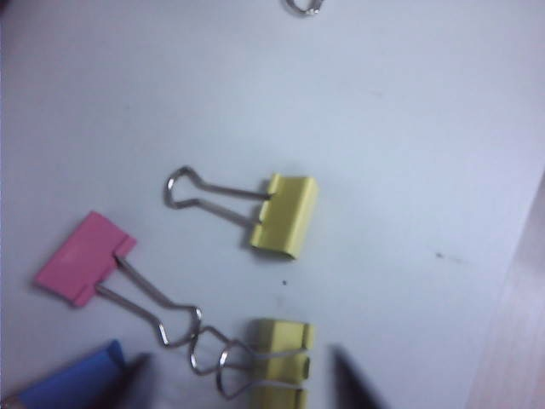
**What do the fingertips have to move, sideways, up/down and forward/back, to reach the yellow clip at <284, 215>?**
1.0 cm to the right, 1.7 cm up, 4.1 cm forward

